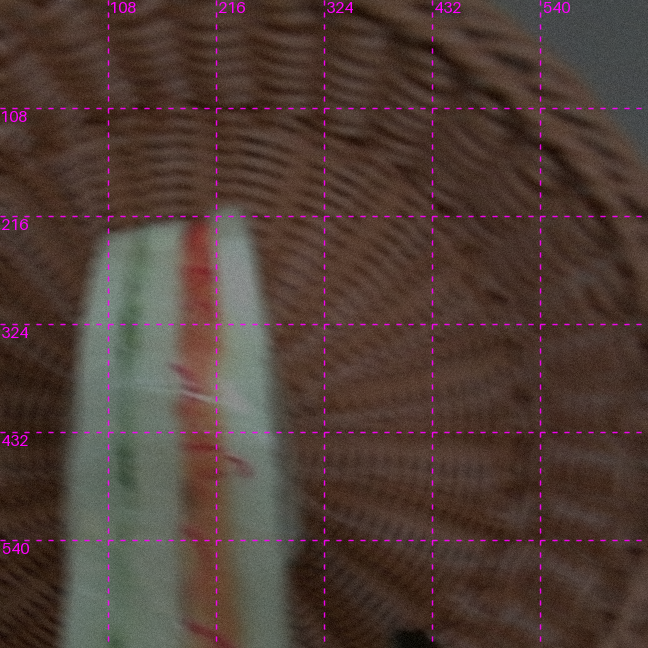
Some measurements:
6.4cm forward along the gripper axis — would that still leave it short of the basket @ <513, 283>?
yep
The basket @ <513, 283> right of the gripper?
yep
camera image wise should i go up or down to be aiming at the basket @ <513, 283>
up
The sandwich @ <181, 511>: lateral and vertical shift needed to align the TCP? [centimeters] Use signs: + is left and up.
[-0.1, +2.9]
